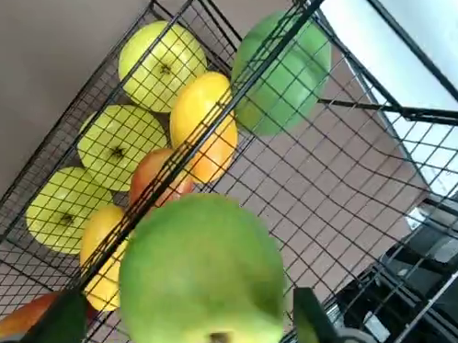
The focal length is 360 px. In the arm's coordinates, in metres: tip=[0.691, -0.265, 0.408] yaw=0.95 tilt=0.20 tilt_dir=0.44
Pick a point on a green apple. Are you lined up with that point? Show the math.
Green apple: at (174, 62)
Going straight down, the gripper lands at: (191, 289)
Offset right in the picture ~ 0.018 m (measured in the arm's xy plane; from this camera angle, the point appears left of the landing spot)
Offset up in the picture ~ 0.115 m
Picture right, in the arm's axes = (cos(yaw), sin(yaw)) = (cos(0.95), sin(0.95)) = (0.582, 0.813)
Picture up, in the arm's axes = (-sin(yaw), cos(yaw)) = (-0.813, 0.582)
Move = offset right * picture right + offset up * picture up = 0.018 * (0.582, 0.813) + 0.115 * (-0.813, 0.582) = (-0.083, 0.082) m
New position = tip + move = (0.691, -0.265) + (-0.083, 0.082) = (0.608, -0.183) m
Length of the move = sqrt((-0.083)**2 + 0.082**2) = 0.117 m
Lined up (within 0.02 m)? 0.117 >= 0.02, so no
